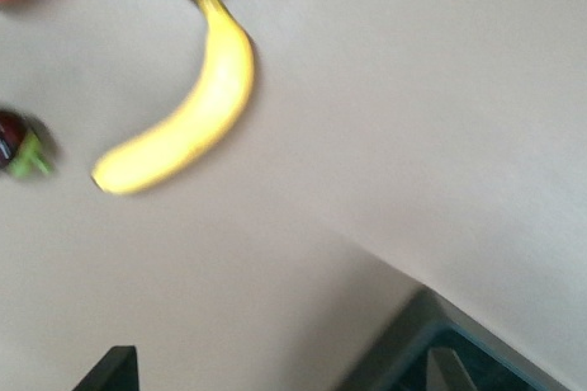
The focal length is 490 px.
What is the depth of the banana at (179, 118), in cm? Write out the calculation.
True size ~ 16.8 cm
Endpoints: (136, 191), (238, 23)
Size in the image = sqrt((238 - 136)**2 + (191 - 23)**2) = 197 px
Depth = focal length * true size / size in the image = 490 * 16.8 / 197 = 41.8 cm
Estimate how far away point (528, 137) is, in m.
0.421
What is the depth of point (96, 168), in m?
0.424
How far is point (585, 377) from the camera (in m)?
0.450
